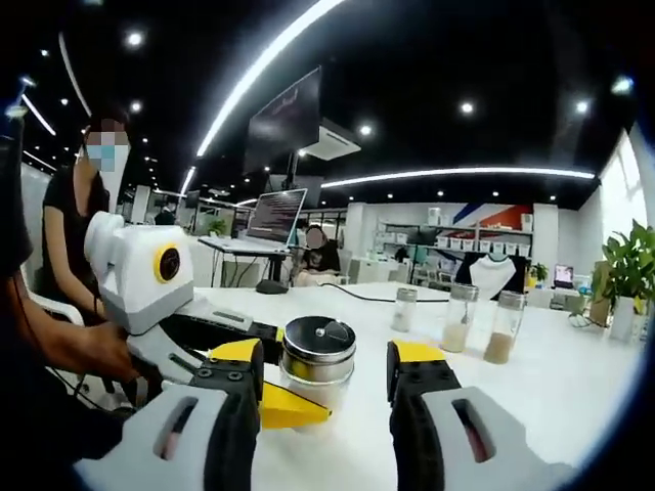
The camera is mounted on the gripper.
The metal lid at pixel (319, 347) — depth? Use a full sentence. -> The estimated depth of the metal lid at pixel (319, 347) from the camera is 0.3 ft.
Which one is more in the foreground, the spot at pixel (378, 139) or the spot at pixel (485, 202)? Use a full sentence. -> In the comparison between the spot at pixel (378, 139) and the spot at pixel (485, 202), the closer to the camera is the spot at pixel (378, 139).
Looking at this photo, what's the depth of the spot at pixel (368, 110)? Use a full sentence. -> The camera sees the spot at pixel (368, 110) at a depth of 8.6 ft.
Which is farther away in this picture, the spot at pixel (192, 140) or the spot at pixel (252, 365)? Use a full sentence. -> Of the spot at pixel (192, 140) and the spot at pixel (252, 365), the one farther from the camera is the spot at pixel (192, 140).
